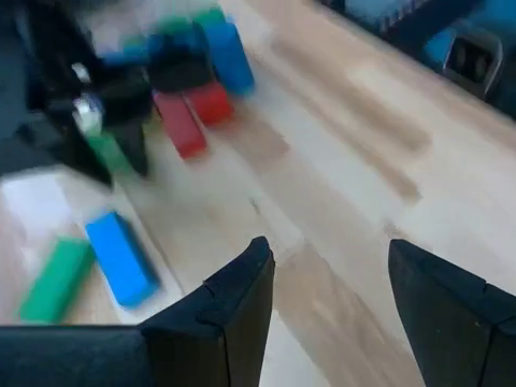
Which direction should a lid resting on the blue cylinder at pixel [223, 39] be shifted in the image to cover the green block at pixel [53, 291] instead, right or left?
left
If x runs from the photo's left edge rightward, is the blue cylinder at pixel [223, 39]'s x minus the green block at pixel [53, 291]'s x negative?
no
